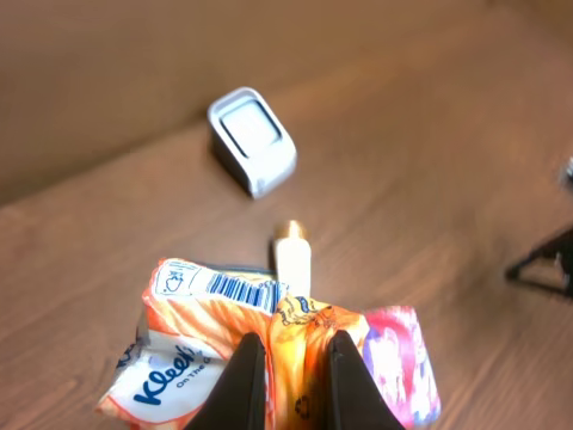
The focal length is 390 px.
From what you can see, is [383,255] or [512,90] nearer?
[383,255]

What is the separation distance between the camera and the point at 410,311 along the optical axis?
493mm

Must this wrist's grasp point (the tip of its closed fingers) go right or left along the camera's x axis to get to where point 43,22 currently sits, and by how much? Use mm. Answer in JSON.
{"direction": "left", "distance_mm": 234}

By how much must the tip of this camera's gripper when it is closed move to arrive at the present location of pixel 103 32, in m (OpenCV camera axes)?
(-0.197, -0.231, 0.320)

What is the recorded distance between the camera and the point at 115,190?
558mm

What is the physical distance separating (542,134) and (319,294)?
0.57 metres

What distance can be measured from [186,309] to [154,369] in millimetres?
21

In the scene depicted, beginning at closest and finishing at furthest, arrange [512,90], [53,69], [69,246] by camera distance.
1. [53,69]
2. [69,246]
3. [512,90]

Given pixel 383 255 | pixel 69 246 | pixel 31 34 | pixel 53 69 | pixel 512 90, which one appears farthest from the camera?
pixel 512 90

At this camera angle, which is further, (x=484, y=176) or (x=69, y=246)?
(x=484, y=176)

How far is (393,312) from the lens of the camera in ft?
1.60

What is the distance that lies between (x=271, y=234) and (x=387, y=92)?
14.81 inches

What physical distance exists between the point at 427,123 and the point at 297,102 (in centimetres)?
24.5

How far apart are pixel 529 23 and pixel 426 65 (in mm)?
352

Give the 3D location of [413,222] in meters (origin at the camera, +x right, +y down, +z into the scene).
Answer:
(0.202, 0.012, 0.618)

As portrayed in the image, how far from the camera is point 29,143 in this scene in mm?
482

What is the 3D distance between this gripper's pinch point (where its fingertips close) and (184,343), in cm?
2.8

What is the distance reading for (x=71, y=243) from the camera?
1.689 ft

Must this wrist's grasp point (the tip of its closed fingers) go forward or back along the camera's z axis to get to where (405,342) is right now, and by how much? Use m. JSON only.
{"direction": "forward", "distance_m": 0.375}

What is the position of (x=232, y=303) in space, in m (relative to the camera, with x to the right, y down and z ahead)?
(-0.014, 0.024, 0.103)

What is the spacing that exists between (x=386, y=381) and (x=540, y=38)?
35.06 inches

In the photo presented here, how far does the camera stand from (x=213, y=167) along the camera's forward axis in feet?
1.97

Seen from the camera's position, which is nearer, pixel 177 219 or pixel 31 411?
pixel 31 411

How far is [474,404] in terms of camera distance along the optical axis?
51.0 centimetres

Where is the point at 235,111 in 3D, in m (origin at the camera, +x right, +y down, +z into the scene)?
(-0.071, -0.145, 0.544)

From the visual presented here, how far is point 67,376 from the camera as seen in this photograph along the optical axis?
446mm

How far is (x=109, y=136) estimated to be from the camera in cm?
55.0
